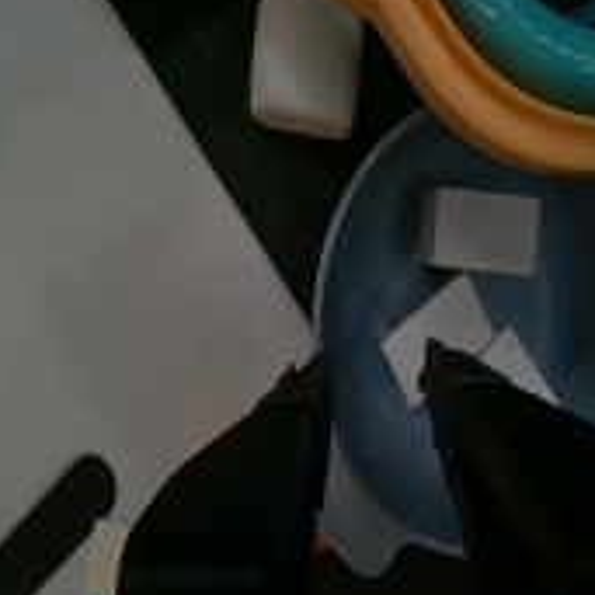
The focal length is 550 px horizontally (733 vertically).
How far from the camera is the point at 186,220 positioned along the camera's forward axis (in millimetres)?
222

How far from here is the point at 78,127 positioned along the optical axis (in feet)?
0.731

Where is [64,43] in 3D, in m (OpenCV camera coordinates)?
(-0.091, -0.075, 0.224)

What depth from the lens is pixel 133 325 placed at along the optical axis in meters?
0.223

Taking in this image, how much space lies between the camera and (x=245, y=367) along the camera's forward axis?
0.221 metres

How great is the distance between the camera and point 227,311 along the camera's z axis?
0.222m

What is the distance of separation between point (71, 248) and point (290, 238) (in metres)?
0.086

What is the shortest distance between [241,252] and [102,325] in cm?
5.9

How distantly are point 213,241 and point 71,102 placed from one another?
0.225ft

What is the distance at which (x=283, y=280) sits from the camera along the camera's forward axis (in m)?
0.221

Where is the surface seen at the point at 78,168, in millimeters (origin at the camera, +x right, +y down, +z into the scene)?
(-85, -38, 223)

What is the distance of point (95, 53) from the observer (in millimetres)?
223

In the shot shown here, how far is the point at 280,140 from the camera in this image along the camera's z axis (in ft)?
0.721

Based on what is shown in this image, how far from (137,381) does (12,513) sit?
0.066 m

